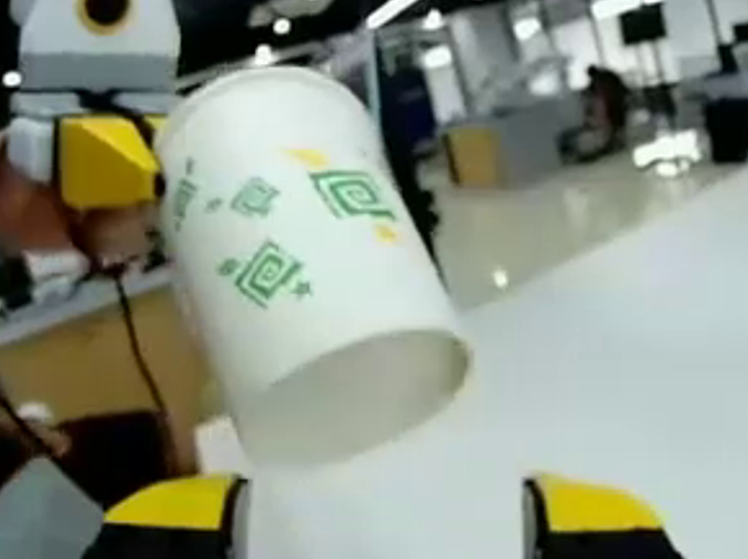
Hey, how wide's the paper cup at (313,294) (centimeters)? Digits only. 5.5
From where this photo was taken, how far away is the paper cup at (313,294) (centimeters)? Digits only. 10.6
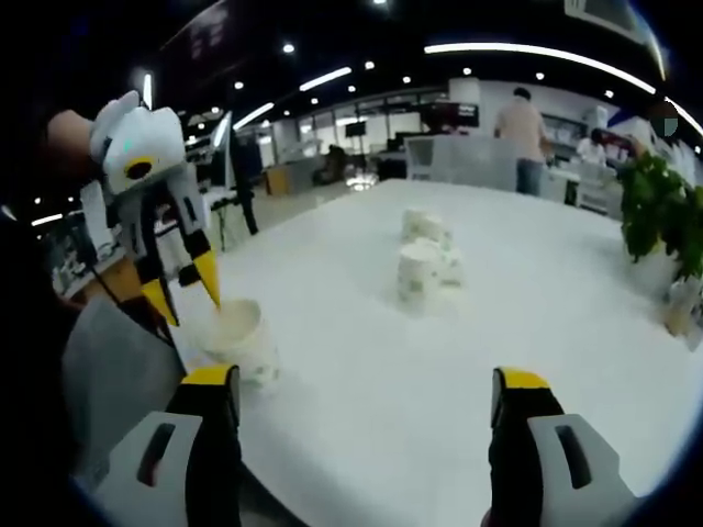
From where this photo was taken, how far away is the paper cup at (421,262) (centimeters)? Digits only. 27.4
